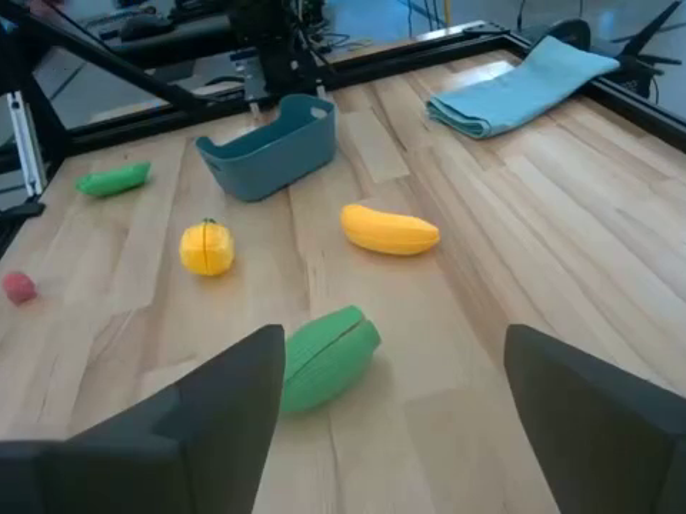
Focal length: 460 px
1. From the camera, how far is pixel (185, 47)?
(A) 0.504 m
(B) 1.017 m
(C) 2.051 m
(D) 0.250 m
B
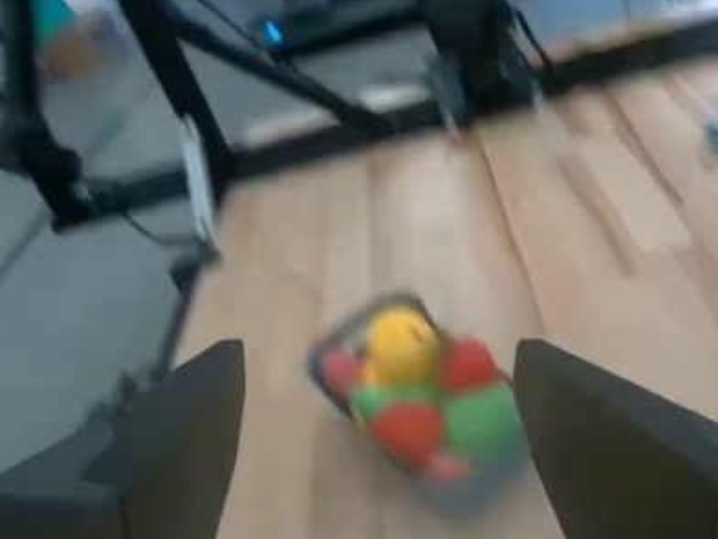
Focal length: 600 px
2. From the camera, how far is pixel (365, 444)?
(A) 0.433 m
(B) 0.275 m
A
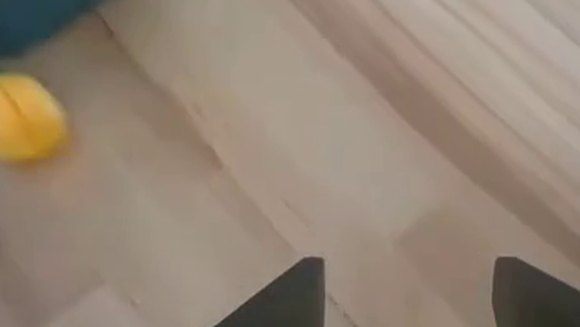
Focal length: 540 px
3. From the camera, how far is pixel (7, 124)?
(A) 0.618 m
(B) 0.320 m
B
